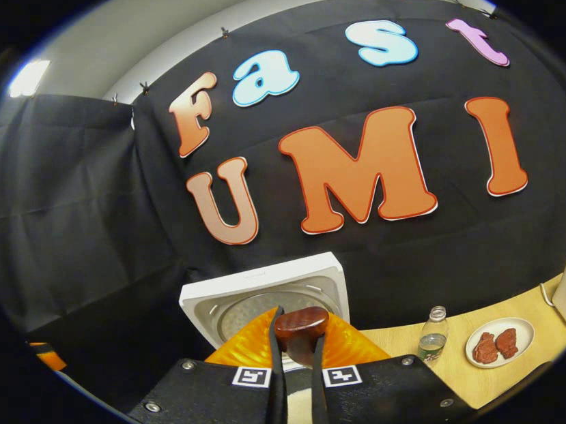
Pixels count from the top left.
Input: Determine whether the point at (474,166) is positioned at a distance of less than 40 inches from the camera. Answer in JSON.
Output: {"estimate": true}
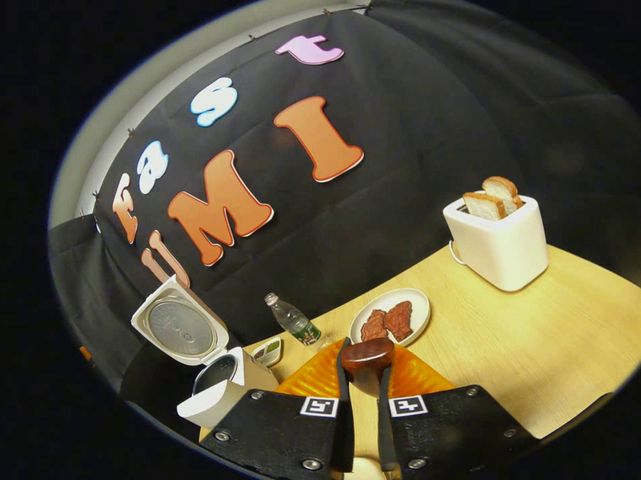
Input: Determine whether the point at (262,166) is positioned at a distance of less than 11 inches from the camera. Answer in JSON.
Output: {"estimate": false}
